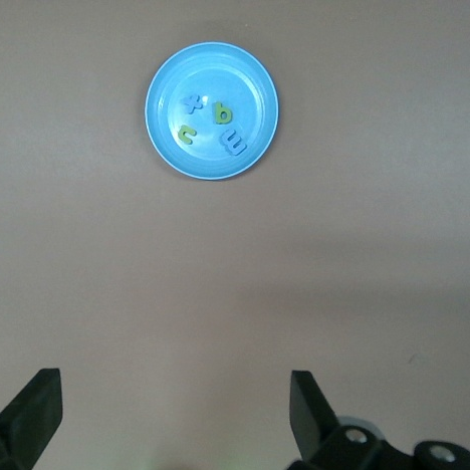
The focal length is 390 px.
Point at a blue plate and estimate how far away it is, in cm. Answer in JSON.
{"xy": [212, 55], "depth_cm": 57.6}
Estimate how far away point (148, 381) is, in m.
0.676
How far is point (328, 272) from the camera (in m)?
0.635
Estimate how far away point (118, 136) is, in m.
0.615
